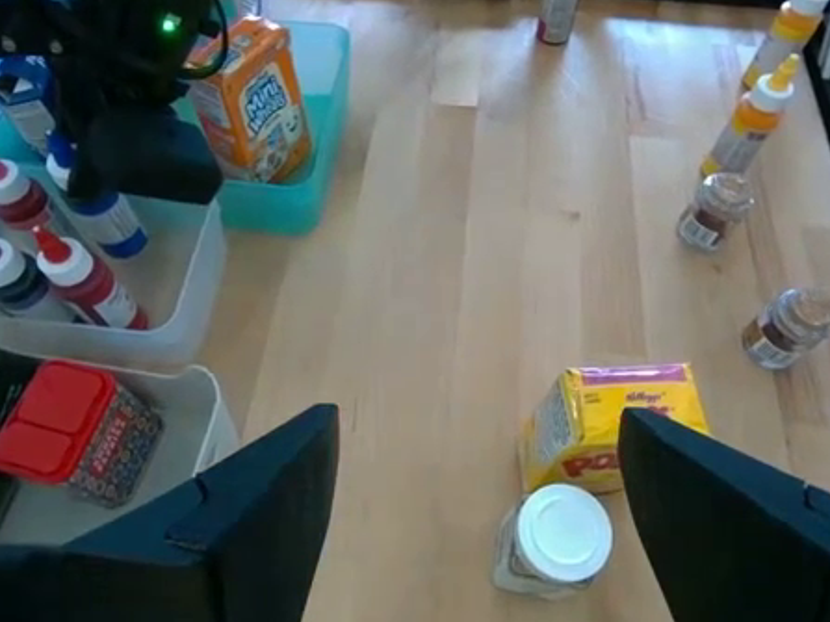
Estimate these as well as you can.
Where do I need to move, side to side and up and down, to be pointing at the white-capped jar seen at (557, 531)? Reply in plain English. Pointing the fingers straight at the white-capped jar seen at (557, 531) calls for a shift of 2.1 inches to the right and 5.2 inches down.
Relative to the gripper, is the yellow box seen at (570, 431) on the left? No.
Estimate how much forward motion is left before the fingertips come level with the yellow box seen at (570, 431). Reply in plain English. Measured along the approach axis, the fingertips are short of the yellow box seen at (570, 431) by 6.5 inches.
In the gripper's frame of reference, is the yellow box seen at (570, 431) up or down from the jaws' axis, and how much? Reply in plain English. The gripper's vertical error to the yellow box seen at (570, 431), expressed in its own frame, is 3.7 inches down.
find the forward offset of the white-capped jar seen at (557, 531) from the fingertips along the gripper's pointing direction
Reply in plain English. In the pointing direction, the distance still to close between the jaws and the white-capped jar seen at (557, 531) is 5.4 inches.
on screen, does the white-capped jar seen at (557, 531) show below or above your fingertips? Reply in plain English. In the image, the white-capped jar seen at (557, 531) is below the fingertips.
